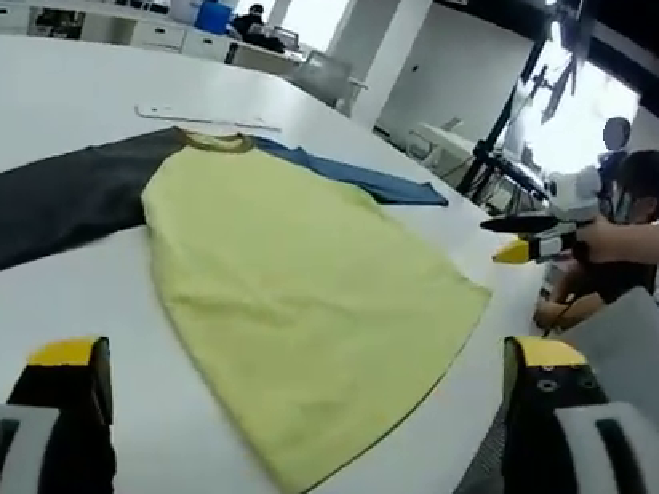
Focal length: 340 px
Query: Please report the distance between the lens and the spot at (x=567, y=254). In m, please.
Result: approximately 0.423 meters
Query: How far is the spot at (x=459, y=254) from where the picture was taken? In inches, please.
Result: approximately 19.9 inches
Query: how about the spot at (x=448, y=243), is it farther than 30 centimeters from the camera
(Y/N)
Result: Y
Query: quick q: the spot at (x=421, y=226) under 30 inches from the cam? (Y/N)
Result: Y
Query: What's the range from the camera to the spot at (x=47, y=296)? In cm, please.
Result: approximately 15.7 centimeters
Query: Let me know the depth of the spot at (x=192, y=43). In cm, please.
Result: approximately 195.0 centimeters
